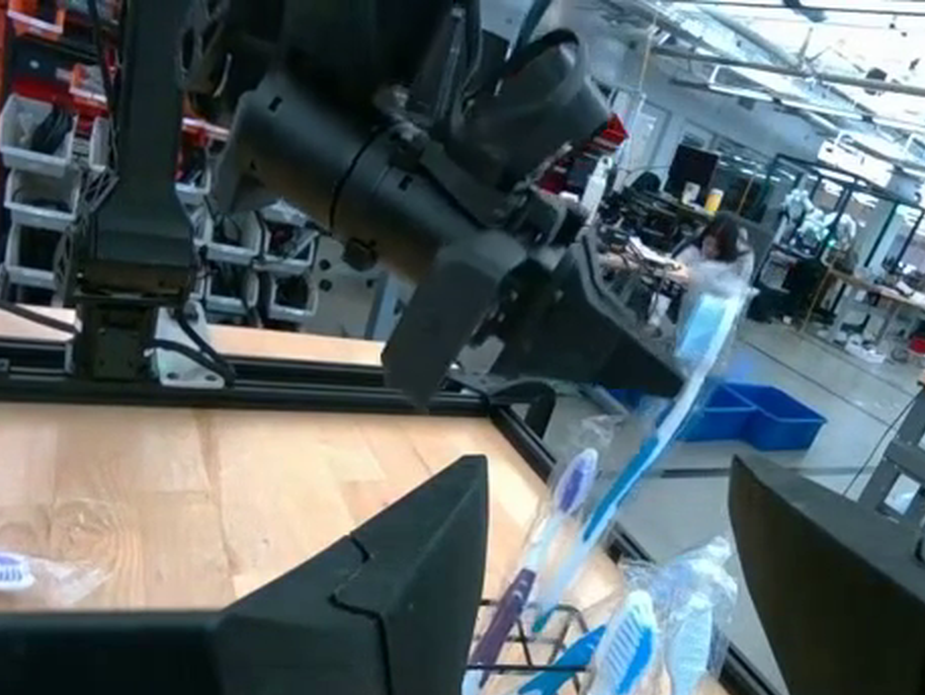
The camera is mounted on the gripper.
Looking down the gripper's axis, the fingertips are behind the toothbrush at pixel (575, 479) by 0.154 meters.
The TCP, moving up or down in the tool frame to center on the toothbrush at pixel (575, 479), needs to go 0.090 meters down.
